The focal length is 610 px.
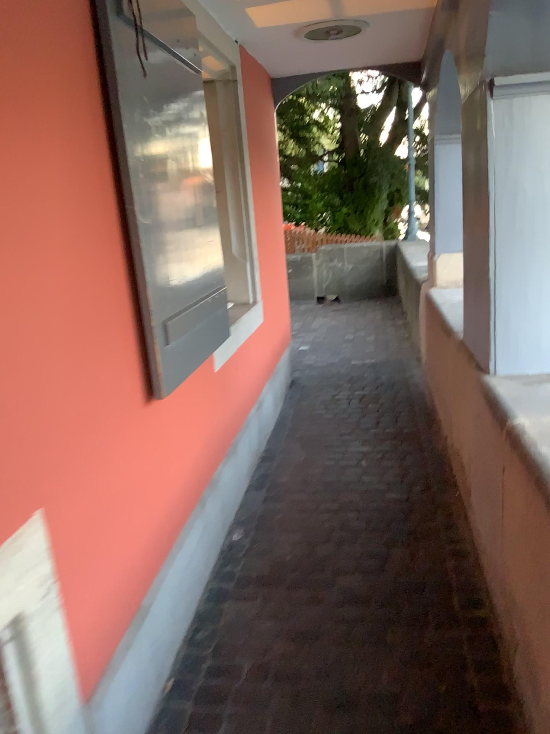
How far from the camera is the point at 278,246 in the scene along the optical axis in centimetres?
454

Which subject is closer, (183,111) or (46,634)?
(46,634)

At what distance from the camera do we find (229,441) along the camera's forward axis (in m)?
2.89

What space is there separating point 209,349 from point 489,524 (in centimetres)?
115

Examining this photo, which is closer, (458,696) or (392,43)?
(458,696)

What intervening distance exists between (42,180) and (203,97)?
129cm

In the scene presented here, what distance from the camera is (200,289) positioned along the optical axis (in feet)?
7.27

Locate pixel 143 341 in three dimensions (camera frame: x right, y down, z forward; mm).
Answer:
(-373, -51, 1734)

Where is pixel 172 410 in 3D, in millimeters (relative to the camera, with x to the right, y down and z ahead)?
(-345, 173, 2057)

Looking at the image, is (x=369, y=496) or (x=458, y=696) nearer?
(x=458, y=696)

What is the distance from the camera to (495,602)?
1.71 meters

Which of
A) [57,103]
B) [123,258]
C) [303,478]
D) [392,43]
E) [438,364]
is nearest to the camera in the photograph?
[57,103]

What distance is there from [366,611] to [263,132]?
272 cm

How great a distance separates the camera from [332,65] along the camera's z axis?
150 inches

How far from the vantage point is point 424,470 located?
9.96ft

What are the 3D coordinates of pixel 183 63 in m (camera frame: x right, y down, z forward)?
(-0.32, -1.06, 2.18)

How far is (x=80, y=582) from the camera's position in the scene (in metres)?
1.39

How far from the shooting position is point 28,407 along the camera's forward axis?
1199 mm

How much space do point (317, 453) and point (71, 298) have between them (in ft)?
7.23

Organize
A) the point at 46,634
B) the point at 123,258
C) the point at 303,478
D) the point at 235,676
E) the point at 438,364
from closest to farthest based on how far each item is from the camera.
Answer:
the point at 46,634, the point at 123,258, the point at 235,676, the point at 438,364, the point at 303,478

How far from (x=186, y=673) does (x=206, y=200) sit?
5.56 ft

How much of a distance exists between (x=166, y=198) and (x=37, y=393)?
91 cm

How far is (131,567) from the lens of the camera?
1.67m
